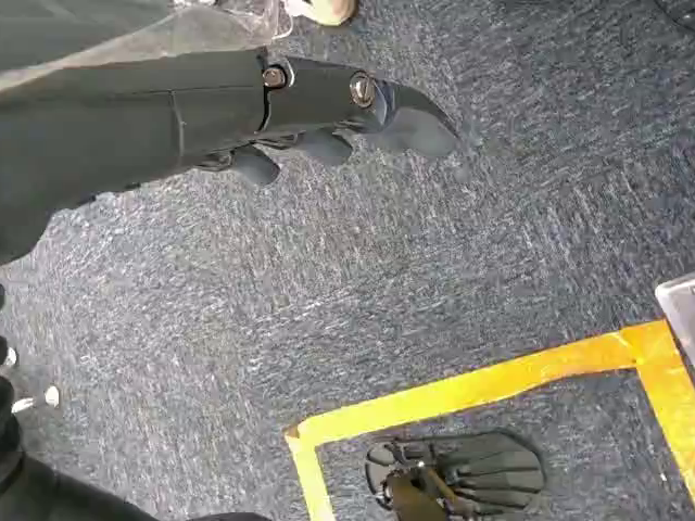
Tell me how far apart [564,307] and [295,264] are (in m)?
0.40

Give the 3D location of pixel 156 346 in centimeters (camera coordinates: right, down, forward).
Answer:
(-38.5, 17.5, 92.5)

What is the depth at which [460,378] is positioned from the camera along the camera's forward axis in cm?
65.3

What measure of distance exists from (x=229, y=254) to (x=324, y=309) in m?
0.22

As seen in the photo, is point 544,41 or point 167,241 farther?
point 167,241

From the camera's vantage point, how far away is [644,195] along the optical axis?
0.56 metres

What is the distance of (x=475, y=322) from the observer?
647mm

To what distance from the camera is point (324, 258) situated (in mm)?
753

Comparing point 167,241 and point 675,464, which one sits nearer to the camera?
point 675,464

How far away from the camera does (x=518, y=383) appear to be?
619 mm

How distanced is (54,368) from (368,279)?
0.86 m

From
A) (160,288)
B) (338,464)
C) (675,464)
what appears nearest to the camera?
(675,464)

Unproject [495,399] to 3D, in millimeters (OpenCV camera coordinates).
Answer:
(193, 183, 631)

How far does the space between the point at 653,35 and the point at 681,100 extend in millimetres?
84

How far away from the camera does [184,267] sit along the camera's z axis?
2.933 feet

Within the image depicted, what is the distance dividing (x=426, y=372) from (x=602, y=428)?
8.61 inches

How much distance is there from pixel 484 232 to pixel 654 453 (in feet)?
1.04

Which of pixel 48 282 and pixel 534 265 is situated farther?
pixel 48 282

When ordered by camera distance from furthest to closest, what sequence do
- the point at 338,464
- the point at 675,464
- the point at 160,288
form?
1. the point at 160,288
2. the point at 338,464
3. the point at 675,464

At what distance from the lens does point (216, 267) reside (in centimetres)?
85.6

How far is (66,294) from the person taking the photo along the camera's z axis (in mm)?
1071

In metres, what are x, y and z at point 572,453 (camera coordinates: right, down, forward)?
(0.272, 0.234, 0.588)

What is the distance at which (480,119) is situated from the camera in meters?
0.65
